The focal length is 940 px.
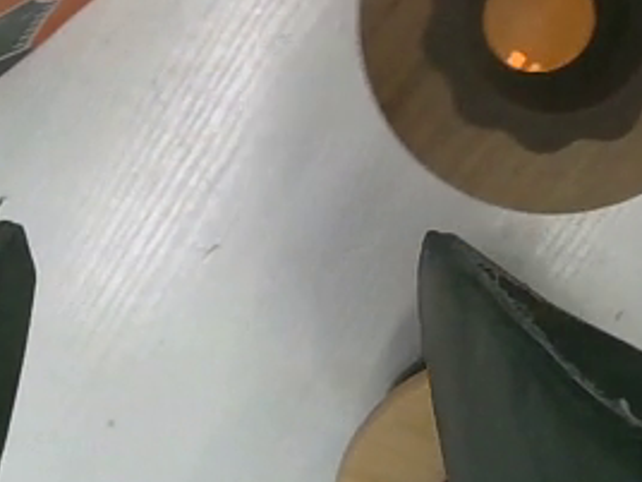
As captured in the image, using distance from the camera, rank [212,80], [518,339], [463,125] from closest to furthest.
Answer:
[518,339], [463,125], [212,80]

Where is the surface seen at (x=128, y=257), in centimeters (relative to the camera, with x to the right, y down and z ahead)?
(-8.3, 0.7, 40.0)

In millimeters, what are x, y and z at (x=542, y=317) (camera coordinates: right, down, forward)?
(24, 8, 107)

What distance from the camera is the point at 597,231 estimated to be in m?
0.393

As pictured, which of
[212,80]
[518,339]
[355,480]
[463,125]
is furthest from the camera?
[212,80]

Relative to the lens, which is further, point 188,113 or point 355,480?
point 188,113

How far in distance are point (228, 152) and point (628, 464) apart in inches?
12.97

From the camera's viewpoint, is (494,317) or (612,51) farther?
(612,51)

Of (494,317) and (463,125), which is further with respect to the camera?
(463,125)

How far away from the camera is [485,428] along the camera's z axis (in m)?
0.109

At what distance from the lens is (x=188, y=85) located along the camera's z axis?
1.252 feet

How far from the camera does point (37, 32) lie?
36.2 centimetres

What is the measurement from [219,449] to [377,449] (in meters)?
0.123

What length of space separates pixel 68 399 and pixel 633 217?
0.252 m

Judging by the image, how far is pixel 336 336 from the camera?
1.331 ft

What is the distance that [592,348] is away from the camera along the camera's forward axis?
0.098 meters

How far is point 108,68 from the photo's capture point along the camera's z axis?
1.249 feet

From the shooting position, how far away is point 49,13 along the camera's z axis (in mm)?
348

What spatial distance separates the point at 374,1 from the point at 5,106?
210 mm

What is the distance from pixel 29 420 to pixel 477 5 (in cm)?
28.2

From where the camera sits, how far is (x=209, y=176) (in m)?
0.391

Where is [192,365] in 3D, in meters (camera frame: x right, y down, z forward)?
(-0.056, 0.053, 0.411)

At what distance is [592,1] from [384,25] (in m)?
0.061
